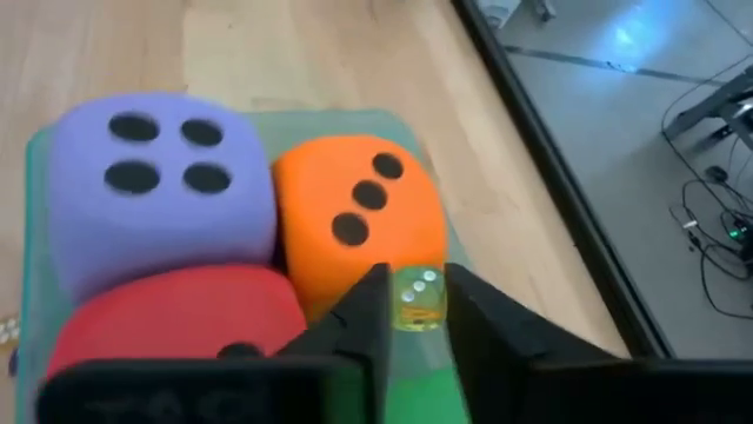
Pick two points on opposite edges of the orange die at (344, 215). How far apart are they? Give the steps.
Physical size ≈ 8.0 cm
Edges: (281, 242), (430, 180)
Size in the image = √((430 − 281)² + (242 − 180)²) = 161 px
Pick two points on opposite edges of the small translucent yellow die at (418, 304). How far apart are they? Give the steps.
Physical size ≈ 1.7 cm
Edges: (418, 266), (418, 332)
Size in the image = 332 − 266 = 66 px
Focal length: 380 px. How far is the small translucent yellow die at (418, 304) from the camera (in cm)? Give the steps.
Depth = focal length × physical size ÷ size in the image = 380 × 1.7 ÷ 66 = 9.8 cm
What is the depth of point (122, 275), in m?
0.133
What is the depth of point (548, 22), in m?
2.427
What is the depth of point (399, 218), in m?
0.175
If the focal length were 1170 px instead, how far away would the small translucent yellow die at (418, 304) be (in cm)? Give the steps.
Depth = focal length × physical size ÷ size in the image = 1170 × 1.7 ÷ 66 = 30.1 cm
